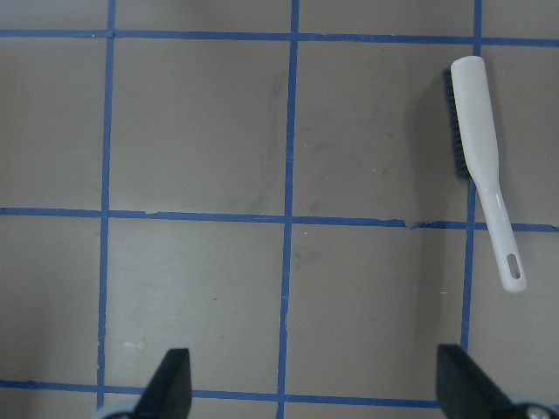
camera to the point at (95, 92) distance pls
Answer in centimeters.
Estimated at 53.6 centimeters.
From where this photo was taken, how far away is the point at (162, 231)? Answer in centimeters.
Its depth is about 53.9 centimeters.
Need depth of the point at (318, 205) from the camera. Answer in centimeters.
53.3 centimeters, roughly.
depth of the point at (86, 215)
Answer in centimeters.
Roughly 54.1 centimeters from the viewpoint.
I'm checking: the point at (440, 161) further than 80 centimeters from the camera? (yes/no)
No.
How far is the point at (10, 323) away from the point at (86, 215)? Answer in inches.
About 7.2 inches apart.
